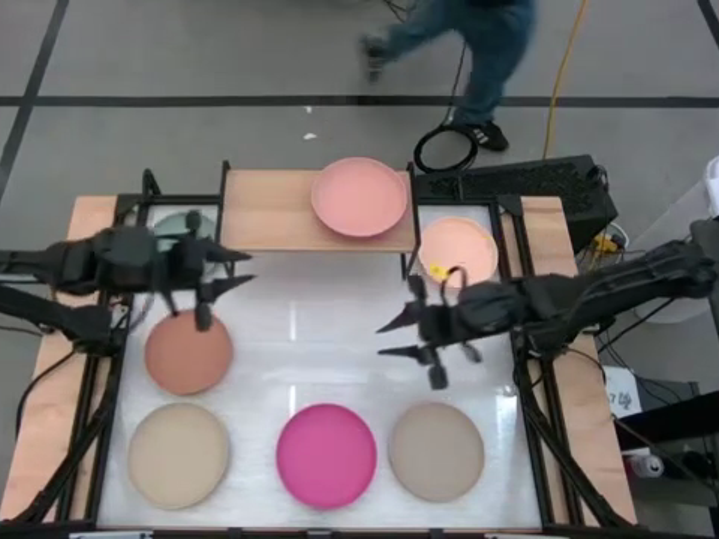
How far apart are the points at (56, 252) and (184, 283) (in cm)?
18.4
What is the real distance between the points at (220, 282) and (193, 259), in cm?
7.7
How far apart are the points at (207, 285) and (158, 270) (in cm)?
7.3
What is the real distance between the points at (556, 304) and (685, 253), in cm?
23.3
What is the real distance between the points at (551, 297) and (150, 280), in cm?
57.5
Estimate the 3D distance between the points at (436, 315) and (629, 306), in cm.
36.4
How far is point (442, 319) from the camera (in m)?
0.687
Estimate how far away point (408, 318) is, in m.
0.740
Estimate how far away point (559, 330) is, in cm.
88.2
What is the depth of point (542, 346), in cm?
89.5
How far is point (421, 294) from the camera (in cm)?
74.7
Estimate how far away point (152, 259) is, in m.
0.689
